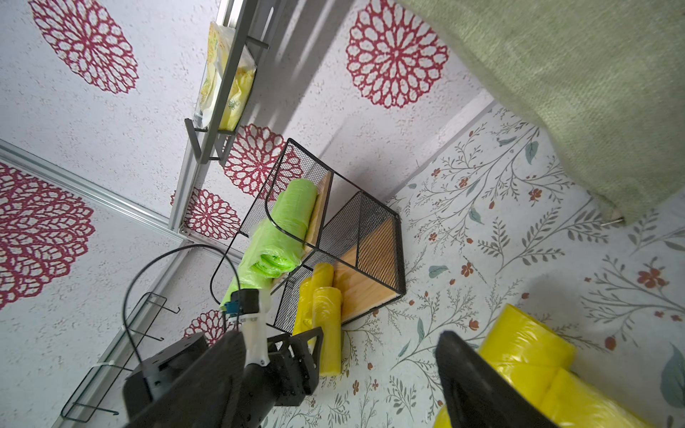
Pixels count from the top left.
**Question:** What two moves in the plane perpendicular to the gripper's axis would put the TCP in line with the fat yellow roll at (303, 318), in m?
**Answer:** left: 0.079 / down: 0.327

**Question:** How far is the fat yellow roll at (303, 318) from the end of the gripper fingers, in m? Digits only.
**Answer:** 0.445

